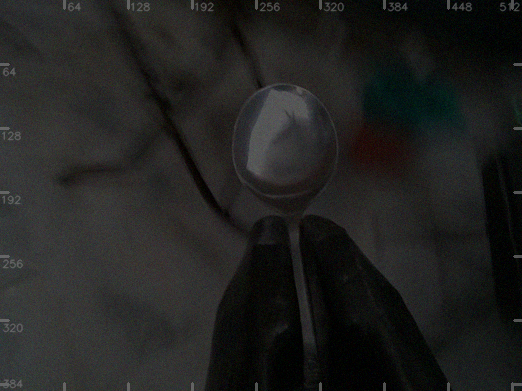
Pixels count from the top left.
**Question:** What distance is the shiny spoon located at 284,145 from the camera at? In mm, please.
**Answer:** 119 millimetres.

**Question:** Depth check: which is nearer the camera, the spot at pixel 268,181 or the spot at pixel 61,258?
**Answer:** The spot at pixel 268,181.

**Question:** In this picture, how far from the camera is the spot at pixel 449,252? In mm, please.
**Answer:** 934 millimetres.

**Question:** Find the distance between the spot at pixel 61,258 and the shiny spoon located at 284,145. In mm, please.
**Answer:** 818 millimetres.

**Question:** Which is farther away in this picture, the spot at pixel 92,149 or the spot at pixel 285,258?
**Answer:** The spot at pixel 92,149.

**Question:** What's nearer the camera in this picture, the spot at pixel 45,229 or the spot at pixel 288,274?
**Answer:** The spot at pixel 288,274.

